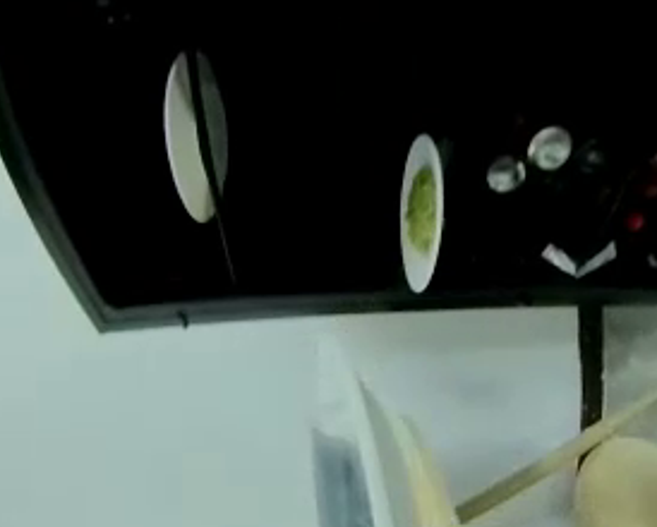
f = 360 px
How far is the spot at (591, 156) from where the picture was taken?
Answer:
40.0 cm from the camera.
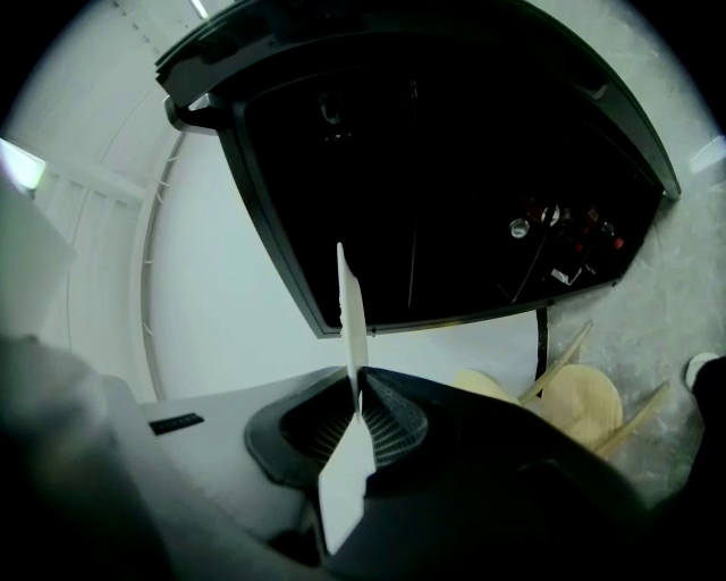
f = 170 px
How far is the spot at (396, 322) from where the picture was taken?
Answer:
28.2 cm from the camera.
